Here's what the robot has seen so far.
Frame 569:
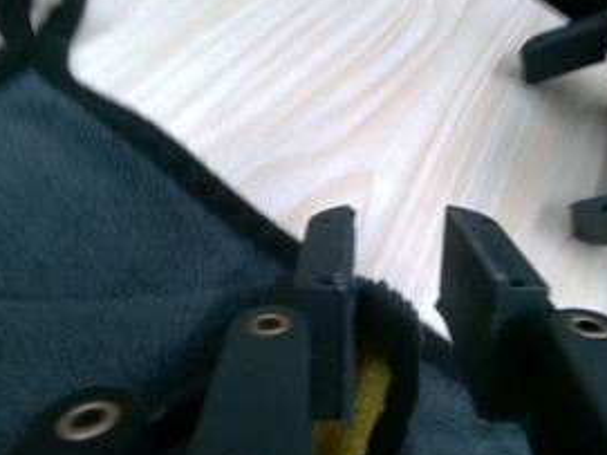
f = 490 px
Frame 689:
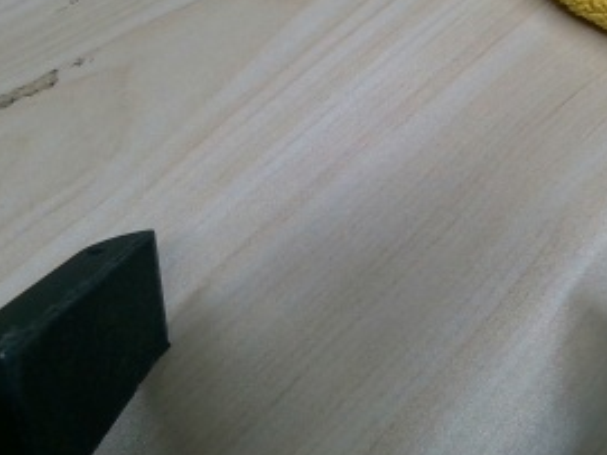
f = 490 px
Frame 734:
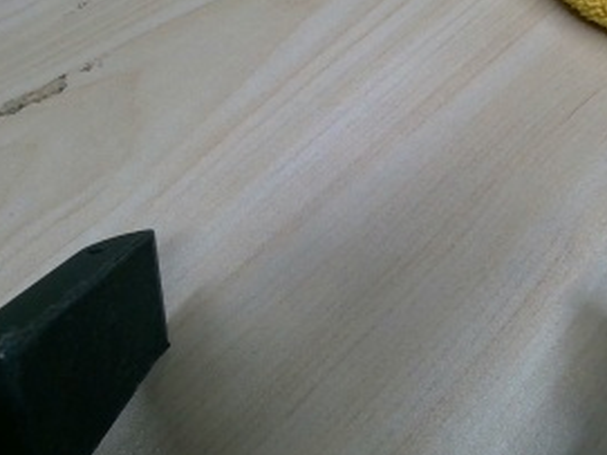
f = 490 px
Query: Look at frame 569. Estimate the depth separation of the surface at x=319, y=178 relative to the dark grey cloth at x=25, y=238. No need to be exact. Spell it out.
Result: Four centimetres.
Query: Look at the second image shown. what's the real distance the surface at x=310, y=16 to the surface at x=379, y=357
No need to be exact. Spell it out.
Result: Ten centimetres.
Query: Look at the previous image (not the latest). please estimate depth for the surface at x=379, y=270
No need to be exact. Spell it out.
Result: Ten centimetres.
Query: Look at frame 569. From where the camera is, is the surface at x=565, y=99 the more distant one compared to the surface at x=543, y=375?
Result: Yes.
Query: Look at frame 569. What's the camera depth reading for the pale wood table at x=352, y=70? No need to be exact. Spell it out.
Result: Twenty centimetres.
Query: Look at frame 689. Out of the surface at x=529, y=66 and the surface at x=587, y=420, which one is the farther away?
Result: The surface at x=529, y=66.
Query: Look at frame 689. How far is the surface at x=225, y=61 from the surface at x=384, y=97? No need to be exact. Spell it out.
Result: Four centimetres.
